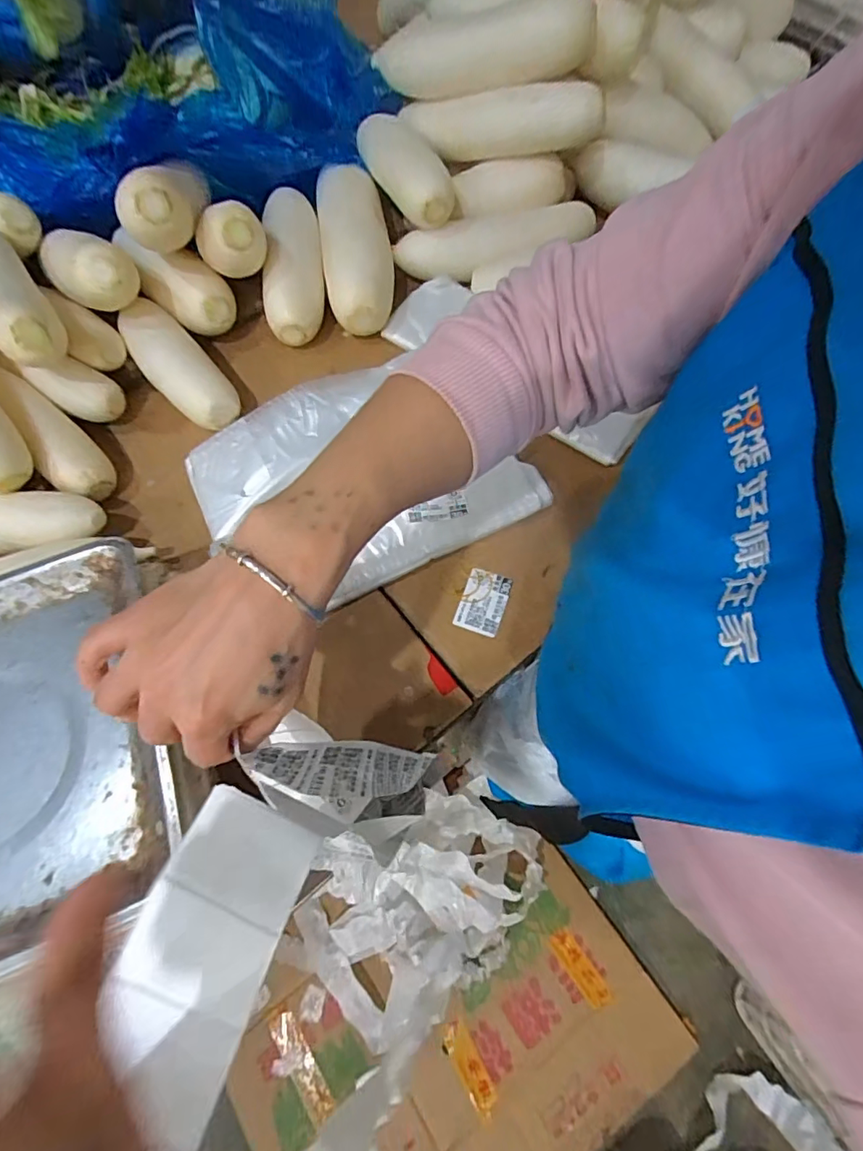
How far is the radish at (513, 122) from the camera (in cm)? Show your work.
Endpoints: (407, 122), (603, 94)
True span ≈ 22.8 cm
Apparent span = √((603 − 407)² + (122 − 94)²) = 198 px
Focal length ≈ 520 px
Distance from the camera = focal length × true span / apparent span = 520 × 22.8 / 198 = 59.9 cm
